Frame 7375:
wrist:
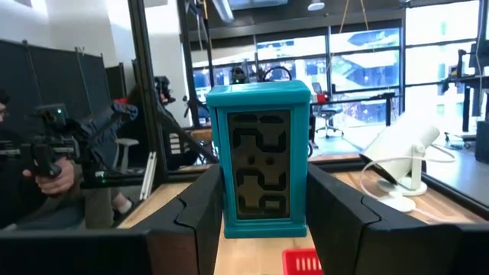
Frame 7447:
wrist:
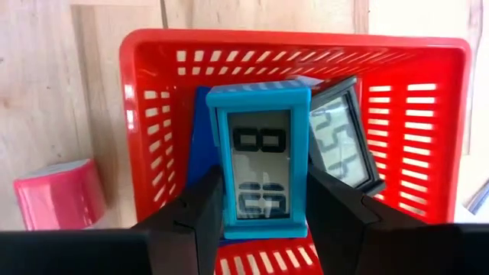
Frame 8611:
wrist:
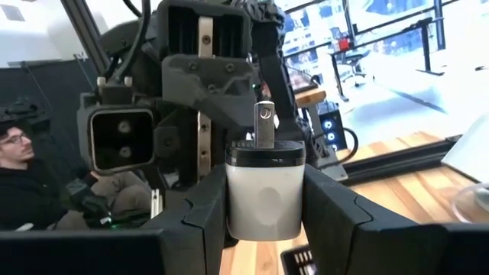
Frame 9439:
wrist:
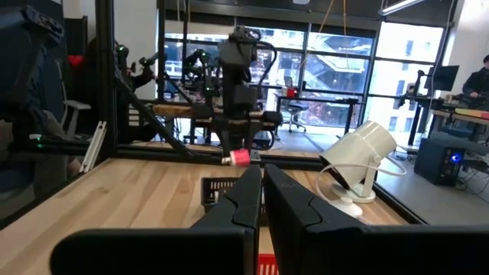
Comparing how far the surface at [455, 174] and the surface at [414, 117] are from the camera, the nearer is the surface at [455, 174].
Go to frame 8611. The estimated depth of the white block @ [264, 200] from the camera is 0.09 metres.
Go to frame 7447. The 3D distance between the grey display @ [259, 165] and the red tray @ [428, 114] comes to 0.10 metres.
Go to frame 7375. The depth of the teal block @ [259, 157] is 0.09 metres.
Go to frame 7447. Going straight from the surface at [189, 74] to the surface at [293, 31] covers 0.07 metres.
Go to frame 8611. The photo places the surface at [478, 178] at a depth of 0.34 metres.
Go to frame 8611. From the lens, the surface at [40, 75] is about 2.54 metres away.
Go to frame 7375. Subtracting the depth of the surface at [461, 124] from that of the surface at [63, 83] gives -0.49 metres.
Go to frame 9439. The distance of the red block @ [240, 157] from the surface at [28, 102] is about 0.63 metres.
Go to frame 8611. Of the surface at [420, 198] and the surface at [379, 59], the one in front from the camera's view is the surface at [420, 198].
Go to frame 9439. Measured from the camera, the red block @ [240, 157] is 0.48 metres away.
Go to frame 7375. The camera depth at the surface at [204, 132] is 1.80 metres.
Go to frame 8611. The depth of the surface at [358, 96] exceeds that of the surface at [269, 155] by 3.59 metres.
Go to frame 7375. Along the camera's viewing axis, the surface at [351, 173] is 0.72 metres out.
